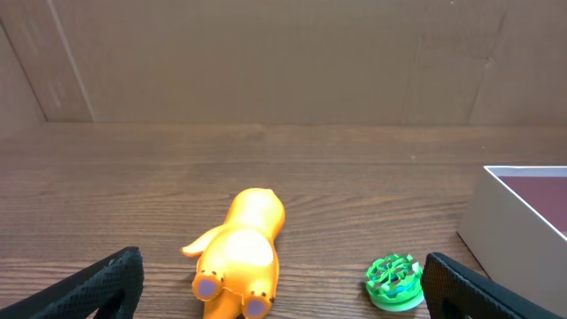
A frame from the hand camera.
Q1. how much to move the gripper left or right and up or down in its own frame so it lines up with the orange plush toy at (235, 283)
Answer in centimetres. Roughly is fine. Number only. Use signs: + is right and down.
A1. [-4, 10]

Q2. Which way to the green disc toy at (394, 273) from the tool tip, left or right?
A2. right

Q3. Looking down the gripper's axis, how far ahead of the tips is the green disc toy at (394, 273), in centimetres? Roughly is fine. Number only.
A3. 11

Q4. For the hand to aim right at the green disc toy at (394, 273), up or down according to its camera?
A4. down

